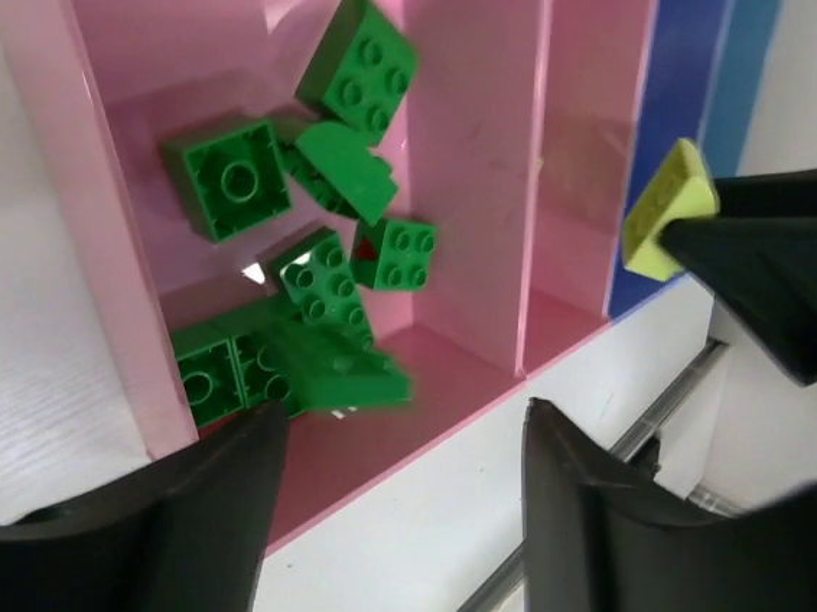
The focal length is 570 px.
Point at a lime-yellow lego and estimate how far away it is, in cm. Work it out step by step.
Position in the image: (680, 191)
Edges: (635, 272), (704, 163)
Apparent size = √((704 − 635)² + (272 − 163)²) = 129 px
Real size ≈ 4.9 cm
Distance from the camera = focal length × real size ÷ apparent size = 570 × 4.9 ÷ 129 = 21.7 cm
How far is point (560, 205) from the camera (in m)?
0.296
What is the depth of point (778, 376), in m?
0.720
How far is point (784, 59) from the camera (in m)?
0.540
